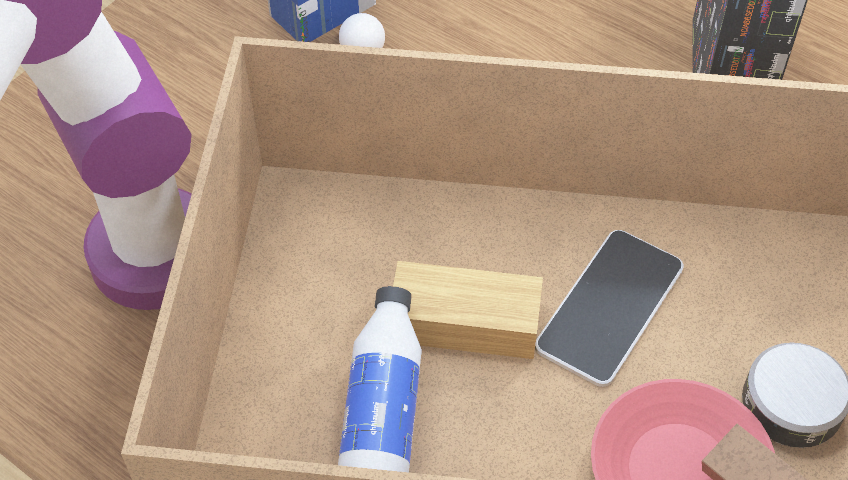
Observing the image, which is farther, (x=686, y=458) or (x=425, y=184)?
(x=425, y=184)

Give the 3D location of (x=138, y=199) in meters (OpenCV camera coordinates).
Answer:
(-0.235, -0.033, 1.074)

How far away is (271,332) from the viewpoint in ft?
3.769

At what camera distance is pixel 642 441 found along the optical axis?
108.1cm

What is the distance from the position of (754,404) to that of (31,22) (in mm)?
636

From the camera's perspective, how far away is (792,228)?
121.3 centimetres

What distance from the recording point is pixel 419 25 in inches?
54.02

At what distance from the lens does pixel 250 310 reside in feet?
3.813

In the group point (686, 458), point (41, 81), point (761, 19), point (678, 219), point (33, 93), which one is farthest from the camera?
point (33, 93)

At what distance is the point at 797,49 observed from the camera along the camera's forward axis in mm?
1350

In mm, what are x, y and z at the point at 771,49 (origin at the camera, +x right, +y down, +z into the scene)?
(311, -171, 1169)

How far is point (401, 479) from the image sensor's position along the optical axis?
0.885 meters

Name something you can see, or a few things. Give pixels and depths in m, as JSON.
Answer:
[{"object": "bottle", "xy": [382, 388], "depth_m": 1.034}, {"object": "phone", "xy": [609, 308], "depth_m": 1.152}]

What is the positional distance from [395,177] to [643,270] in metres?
0.252

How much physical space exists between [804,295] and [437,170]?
1.161ft

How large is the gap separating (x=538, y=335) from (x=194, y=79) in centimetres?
45.4

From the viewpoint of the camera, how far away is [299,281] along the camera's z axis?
1.180 metres

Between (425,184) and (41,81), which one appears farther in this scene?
(425,184)
